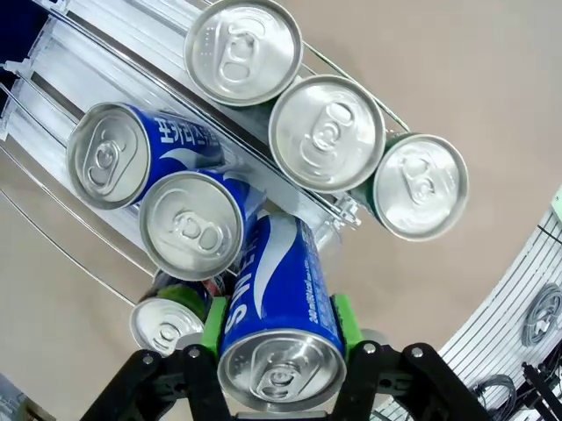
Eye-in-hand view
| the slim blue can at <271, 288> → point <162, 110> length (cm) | 20.4 |
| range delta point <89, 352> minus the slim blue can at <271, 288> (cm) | 20.7 |
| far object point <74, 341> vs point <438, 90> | point <74, 341> |
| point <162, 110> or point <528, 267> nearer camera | point <162, 110> |
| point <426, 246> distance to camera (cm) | 30.5 |
